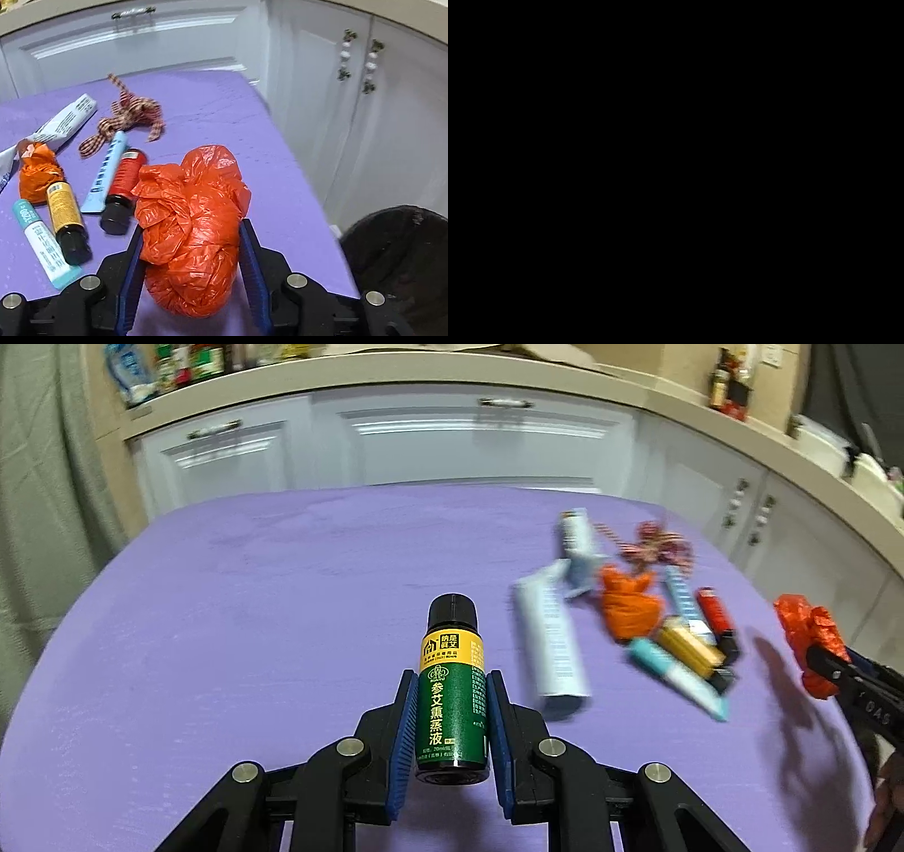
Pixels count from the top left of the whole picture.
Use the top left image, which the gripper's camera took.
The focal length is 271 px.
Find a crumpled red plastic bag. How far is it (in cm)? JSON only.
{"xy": [193, 212], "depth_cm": 10.9}
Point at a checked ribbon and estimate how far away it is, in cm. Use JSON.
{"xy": [132, 120], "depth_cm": 28.2}
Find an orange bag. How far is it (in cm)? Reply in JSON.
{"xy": [37, 172], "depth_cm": 19.5}
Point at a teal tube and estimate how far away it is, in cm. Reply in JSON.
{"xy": [44, 242], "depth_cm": 16.9}
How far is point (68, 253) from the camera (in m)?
0.16
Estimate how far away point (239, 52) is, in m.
0.80
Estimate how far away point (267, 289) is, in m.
0.07
